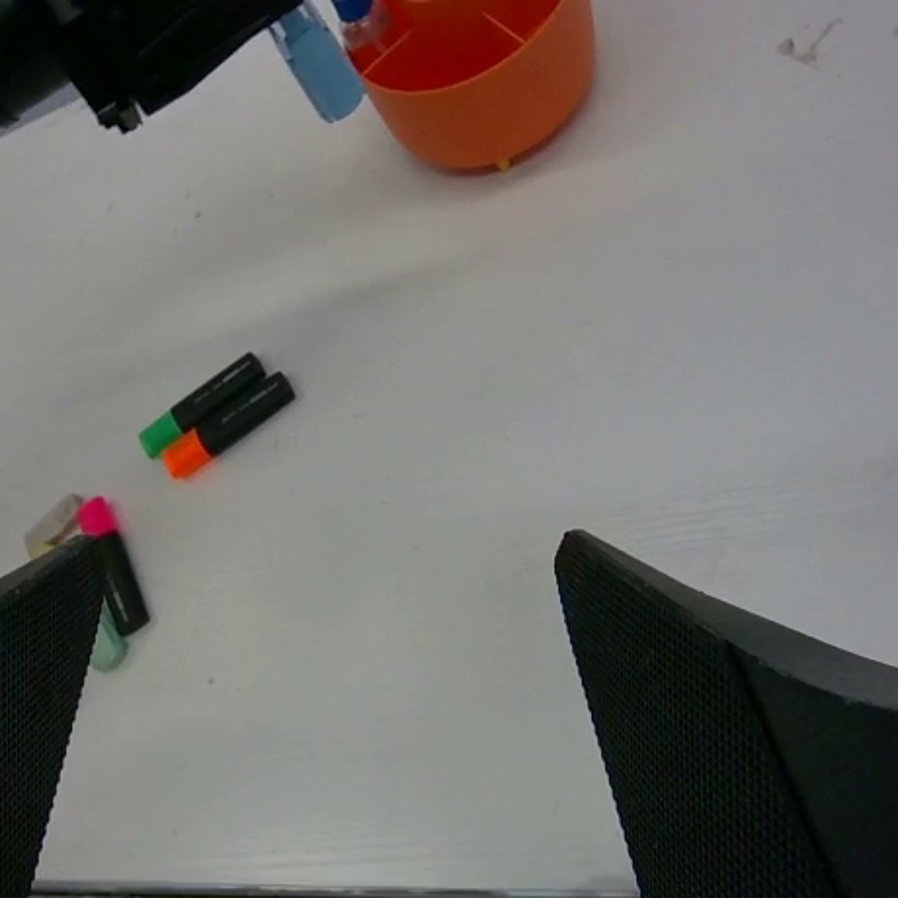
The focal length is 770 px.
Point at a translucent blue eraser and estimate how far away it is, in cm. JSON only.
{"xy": [311, 51], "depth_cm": 36.1}
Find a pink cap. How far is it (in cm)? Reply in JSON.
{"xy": [94, 516], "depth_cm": 55.7}
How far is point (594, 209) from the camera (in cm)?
47.8
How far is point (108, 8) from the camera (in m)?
0.30
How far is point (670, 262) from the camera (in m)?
0.45
